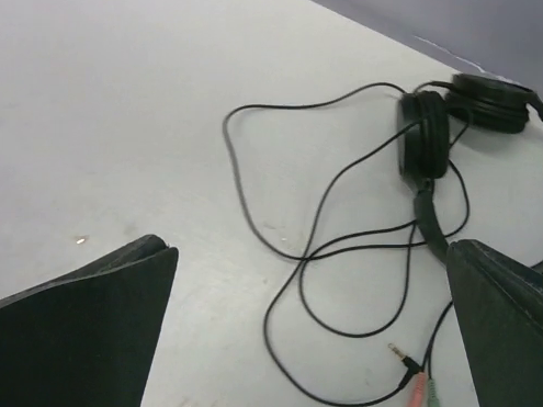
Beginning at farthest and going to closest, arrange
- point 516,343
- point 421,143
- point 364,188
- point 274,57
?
point 274,57
point 364,188
point 421,143
point 516,343

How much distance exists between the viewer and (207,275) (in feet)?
1.203

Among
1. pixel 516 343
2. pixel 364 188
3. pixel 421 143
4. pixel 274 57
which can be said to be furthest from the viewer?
pixel 274 57

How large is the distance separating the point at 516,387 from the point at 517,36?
338 millimetres

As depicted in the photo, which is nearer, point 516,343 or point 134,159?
point 516,343

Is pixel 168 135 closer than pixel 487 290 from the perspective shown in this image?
No

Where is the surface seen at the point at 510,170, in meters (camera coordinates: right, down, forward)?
(0.203, -0.028, 0.384)

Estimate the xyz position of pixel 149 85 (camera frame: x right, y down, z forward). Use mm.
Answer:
(-101, -100, 410)

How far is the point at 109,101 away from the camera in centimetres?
40.6

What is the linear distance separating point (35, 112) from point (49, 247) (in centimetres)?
11.4

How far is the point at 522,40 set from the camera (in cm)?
35.3

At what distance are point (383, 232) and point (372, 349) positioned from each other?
0.089 metres

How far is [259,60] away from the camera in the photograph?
1.360ft

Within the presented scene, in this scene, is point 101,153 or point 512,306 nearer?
point 512,306

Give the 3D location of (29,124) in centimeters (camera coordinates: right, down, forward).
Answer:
(-19.4, -6.4, 40.2)

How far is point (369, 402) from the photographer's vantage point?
340mm

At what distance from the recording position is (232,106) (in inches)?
15.87

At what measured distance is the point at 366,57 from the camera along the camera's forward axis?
41.5 cm

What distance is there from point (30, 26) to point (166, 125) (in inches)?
6.02

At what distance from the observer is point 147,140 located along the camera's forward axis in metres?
0.396

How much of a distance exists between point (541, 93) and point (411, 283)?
205 mm

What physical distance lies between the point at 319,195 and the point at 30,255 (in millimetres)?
223

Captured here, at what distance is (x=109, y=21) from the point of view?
0.427 m
